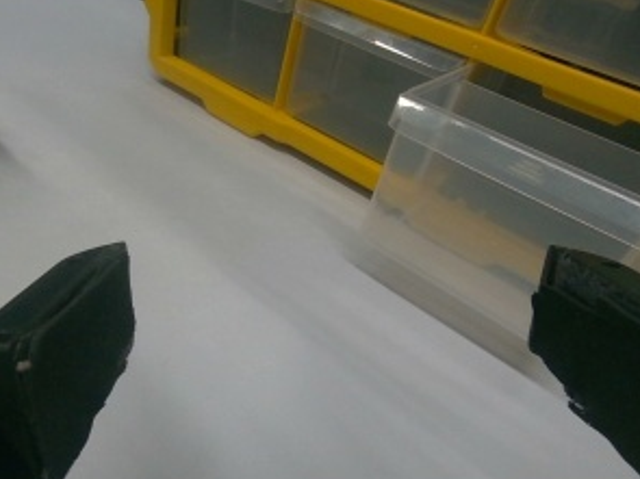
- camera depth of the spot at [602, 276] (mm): 79
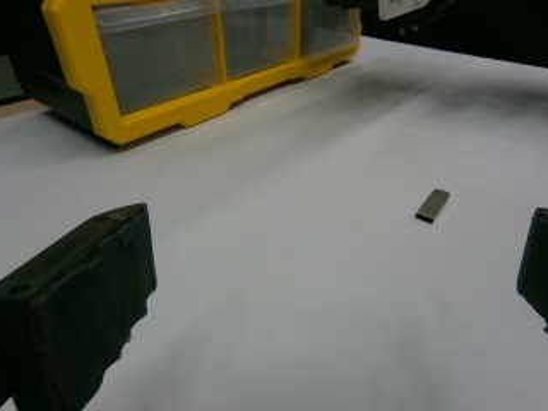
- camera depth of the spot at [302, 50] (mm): 459
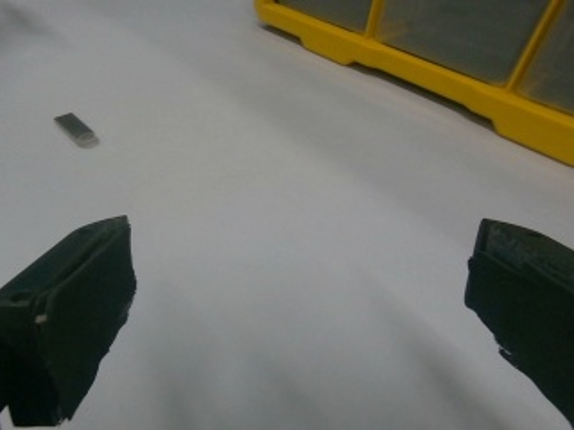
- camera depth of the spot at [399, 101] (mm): 311
